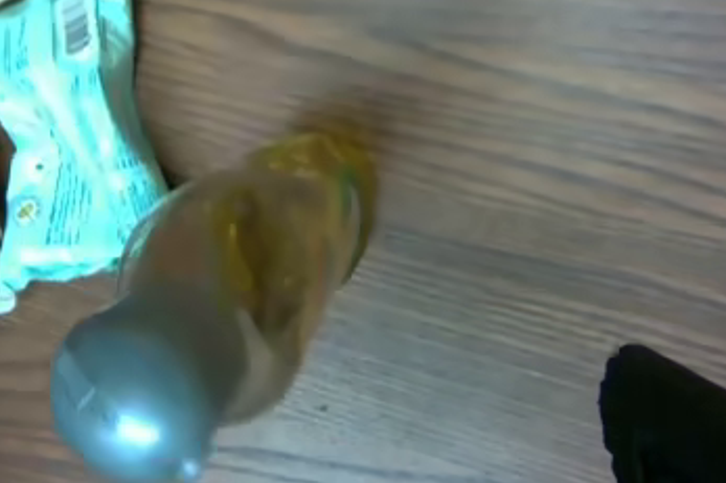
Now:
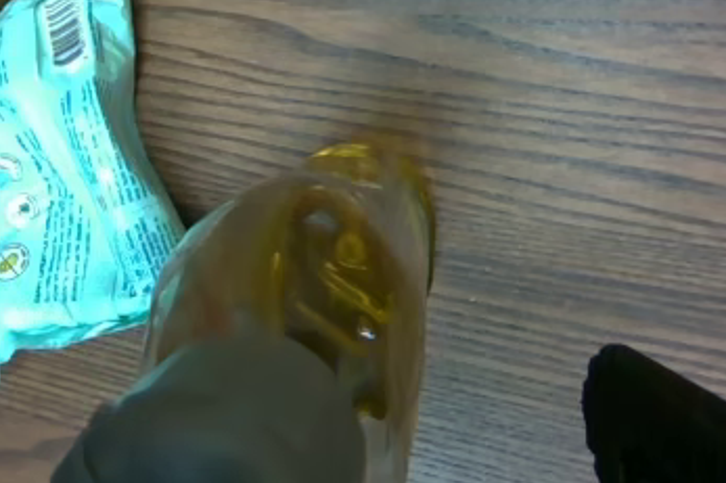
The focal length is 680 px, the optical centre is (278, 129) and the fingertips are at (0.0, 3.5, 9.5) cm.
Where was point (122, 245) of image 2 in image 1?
[116, 202]
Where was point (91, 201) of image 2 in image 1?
[92, 166]
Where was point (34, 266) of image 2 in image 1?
[45, 215]
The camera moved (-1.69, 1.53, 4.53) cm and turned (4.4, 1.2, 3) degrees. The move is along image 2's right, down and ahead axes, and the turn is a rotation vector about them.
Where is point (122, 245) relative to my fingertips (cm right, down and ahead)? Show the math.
Same point in image 1: (116, 202)
Lens distortion: small
With the camera's turn undone = (116, 202) rotated by (-4.4, -1.2, -3) degrees = (104, 265)
Disparity in y = 265 - 245 = 20 px
Pixels from centre = 265 - 129 = 136 px
Depth = (focal length * move down - pixels from centre * move ahead) / disparity = (680 * 1.53 - 136 * 4.53) / 20 = (1040.4 - 616.08) / 20 = 424.32 / 20 = 21.2 cm
Right of the camera = (x - centre x) * depth / focal length = (122 - 278) * 21.2 / 680 = -4.9 cm
Down from the camera = (y - centre y) * depth / focal length = (245 - 129) * 21.2 / 680 = 3.6 cm
Offset = (right, down, depth) - fingertips = (-4.9, 3.6, 21.2) - (0.0, 3.5, 9.5) = (-4.9, 0.1, 11.7) cm
If I closed now, would that point be between the fingertips? no
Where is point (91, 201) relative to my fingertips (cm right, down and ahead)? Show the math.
Same point in image 1: (92, 166)
Lens distortion: small
With the camera's turn undone = (92, 166) rotated by (-4.4, -1.2, -3) degrees = (79, 229)
Disparity in y = 229 - 201 = 28 px
Pixels from centre = 229 - 129 = 100 px
Depth = (focal length * move down - pixels from centre * move ahead) / disparity = (680 * 1.53 - 100 * 4.53) / 28 = (1040.4 - 453) / 28 = 587.4 / 28 = 21.0 cm
Right of the camera = (x - centre x) * depth / focal length = (91 - 278) * 21.0 / 680 = -5.8 cm
Down from the camera = (y - centre y) * depth / focal length = (201 - 129) * 21.0 / 680 = 2.2 cm
Offset = (right, down, depth) - fingertips = (-5.8, 2.2, 21.0) - (0.0, 3.5, 9.5) = (-5.8, -1.3, 11.5) cm
If I closed now, would that point be between the fingertips? no
